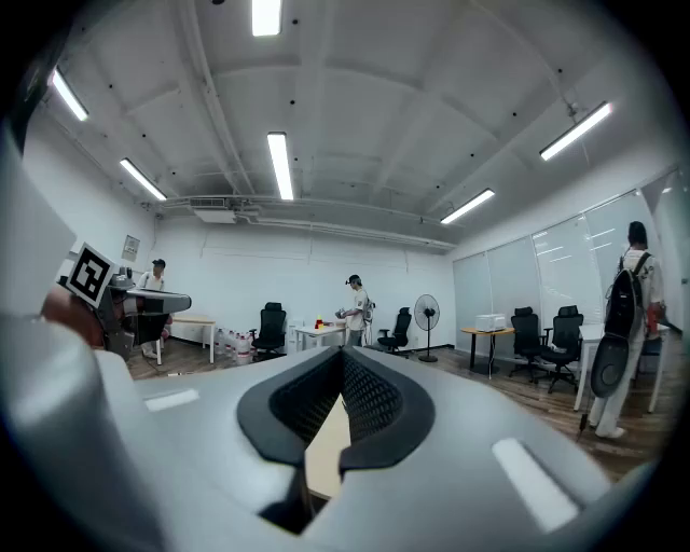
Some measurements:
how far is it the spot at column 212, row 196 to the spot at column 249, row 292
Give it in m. 2.20
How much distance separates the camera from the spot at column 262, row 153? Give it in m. 2.52
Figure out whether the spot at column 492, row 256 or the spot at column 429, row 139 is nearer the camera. spot at column 429, row 139
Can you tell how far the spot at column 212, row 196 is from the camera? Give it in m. 2.59
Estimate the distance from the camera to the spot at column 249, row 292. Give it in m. 3.37
